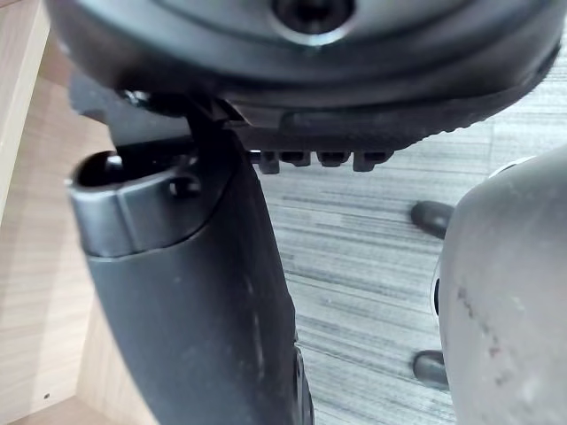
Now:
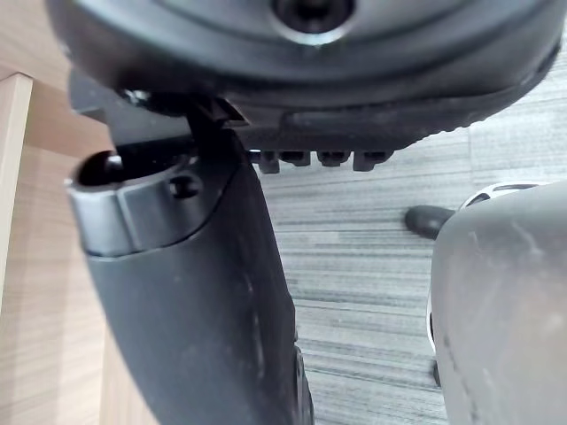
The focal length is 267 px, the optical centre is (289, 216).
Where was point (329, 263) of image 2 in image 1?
[328, 244]
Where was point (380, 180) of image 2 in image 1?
[393, 169]
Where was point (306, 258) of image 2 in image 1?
[306, 237]
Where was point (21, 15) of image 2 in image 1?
out of view
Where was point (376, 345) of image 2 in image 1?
[361, 330]
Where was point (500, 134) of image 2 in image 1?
[523, 140]
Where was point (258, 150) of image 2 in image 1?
on the gripper
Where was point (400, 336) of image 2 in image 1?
[386, 325]
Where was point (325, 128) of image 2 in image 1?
on the gripper
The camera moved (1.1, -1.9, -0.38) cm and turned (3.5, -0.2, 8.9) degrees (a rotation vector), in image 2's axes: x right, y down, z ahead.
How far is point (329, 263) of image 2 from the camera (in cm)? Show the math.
Match in image 1: (328, 244)
Lens distortion: small
Without the rotation = (328, 244) rotated by (-3.5, 0.2, -8.9) degrees = (334, 254)
Parallax in y = 254 - 263 = -9 px, too small to triangulate
Depth by eye ~ 58.2 cm
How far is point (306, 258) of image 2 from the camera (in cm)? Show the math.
Match in image 1: (306, 237)
Lens distortion: small
Without the rotation = (306, 237) rotated by (-3.5, 0.2, -8.9) degrees = (311, 250)
Parallax in y = 250 - 258 = -8 px, too small to triangulate
Depth by eye ~ 60.1 cm
